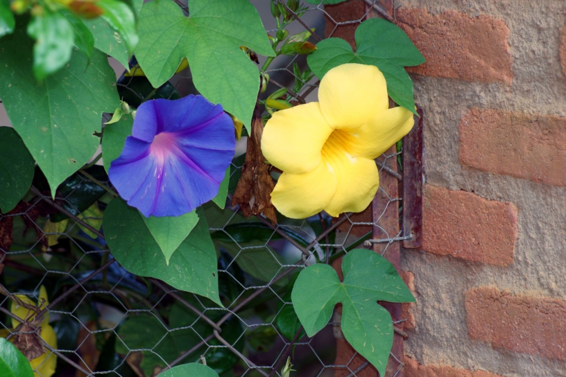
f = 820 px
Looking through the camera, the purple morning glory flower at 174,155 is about 54.0 centimeters away.
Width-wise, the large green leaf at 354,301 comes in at 7.7 centimeters.
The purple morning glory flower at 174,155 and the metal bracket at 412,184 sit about 20.8 centimeters from each other.
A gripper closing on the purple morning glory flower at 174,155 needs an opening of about 8.6 centimeters.
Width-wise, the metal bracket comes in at 1.4 centimeters.
